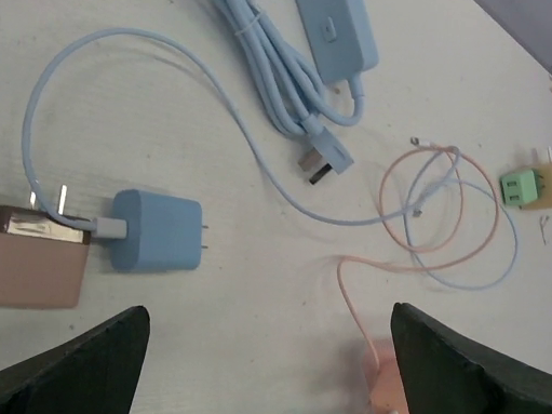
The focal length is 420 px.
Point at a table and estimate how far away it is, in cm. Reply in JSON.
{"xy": [266, 291], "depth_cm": 30.3}
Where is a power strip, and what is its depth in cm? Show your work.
Position in the image: (336, 21)
Edges: (305, 32), (366, 14)
Apparent size = sqrt((366 - 305)^2 + (32 - 14)^2) = 64 px
Physical size: about 5.0 cm
Depth = focal length * physical size / apparent size = 420 * 5.0 / 64 = 32.8 cm
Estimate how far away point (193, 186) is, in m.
0.271
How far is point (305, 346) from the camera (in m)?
0.322
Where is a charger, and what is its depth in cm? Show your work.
Position in the image: (158, 231)
Edges: (152, 271), (156, 193)
Apparent size = sqrt((156 - 152)^2 + (271 - 193)^2) = 78 px
Physical size: about 4.1 cm
Depth = focal length * physical size / apparent size = 420 * 4.1 / 78 = 22.1 cm
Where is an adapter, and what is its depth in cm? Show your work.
Position in the image: (34, 261)
Edges: (26, 307), (44, 212)
Apparent size = sqrt((44 - 26)^2 + (307 - 212)^2) = 97 px
Physical size: about 4.3 cm
Depth = focal length * physical size / apparent size = 420 * 4.3 / 97 = 18.6 cm
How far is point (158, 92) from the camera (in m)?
0.259
